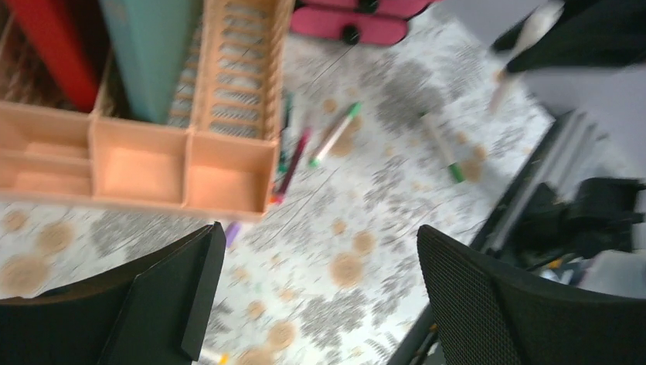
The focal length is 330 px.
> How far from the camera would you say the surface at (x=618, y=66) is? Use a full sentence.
From where the picture was taken, the surface at (x=618, y=66) is about 215 millimeters away.
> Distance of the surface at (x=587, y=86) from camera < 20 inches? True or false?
false
